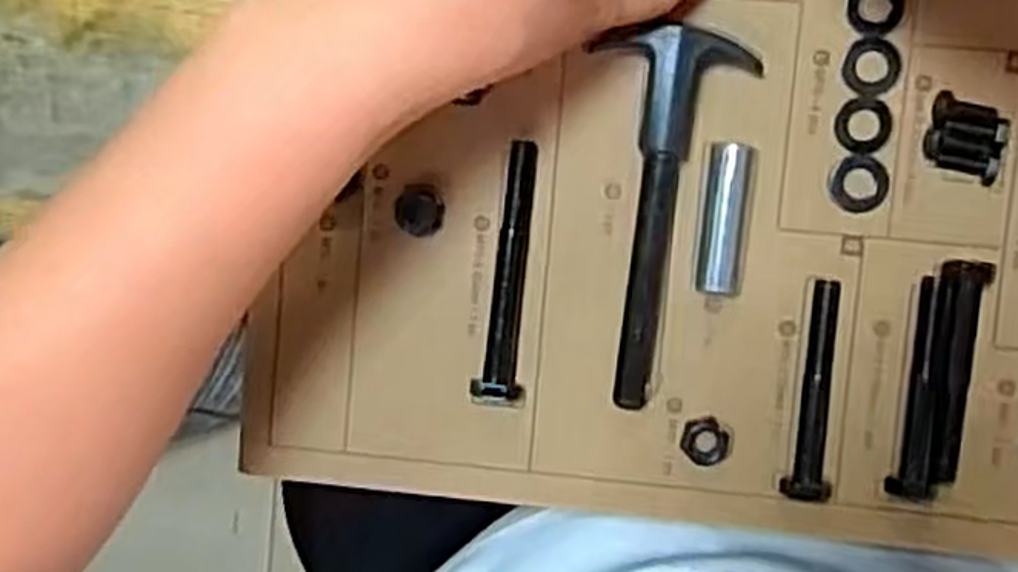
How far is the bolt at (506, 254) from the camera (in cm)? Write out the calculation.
Endpoints: (513, 141), (496, 398)
Real size ≈ 9.1 cm
Apparent size = √((513 - 496)² + (398 - 141)²) = 258 px
Focal length ≈ 1080 px
Depth = focal length × real size / apparent size = 1080 × 9.1 / 258 = 38.1 cm
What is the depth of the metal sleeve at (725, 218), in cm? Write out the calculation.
Endpoints: (733, 141), (716, 295)
Real size ≈ 5.3 cm
Apparent size = √((733 - 716)² + (295 - 141)²) = 155 px
Depth = focal length × real size / apparent size = 1080 × 5.3 / 155 = 36.9 cm
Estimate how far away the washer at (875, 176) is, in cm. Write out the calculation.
Endpoints: (828, 184), (889, 184)
Real size ≈ 2.1 cm
Apparent size = 889 - 828 = 61 px
Depth = focal length × real size / apparent size = 1080 × 2.1 / 61 = 37.2 cm
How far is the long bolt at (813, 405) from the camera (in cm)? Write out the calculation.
Endpoints: (815, 280), (805, 501)
Real size ≈ 7.6 cm
Apparent size = √((815 - 805)² + (501 - 280)²) = 221 px
Depth = focal length × real size / apparent size = 1080 × 7.6 / 221 = 37.1 cm
